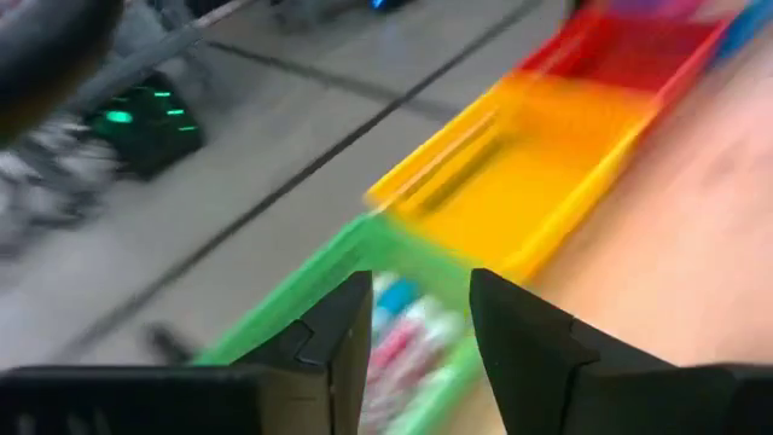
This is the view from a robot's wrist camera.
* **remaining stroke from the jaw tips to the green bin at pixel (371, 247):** 13 centimeters
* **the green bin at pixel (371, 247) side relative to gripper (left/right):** left
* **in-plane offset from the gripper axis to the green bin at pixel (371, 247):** left: 2 centimeters, then down: 5 centimeters
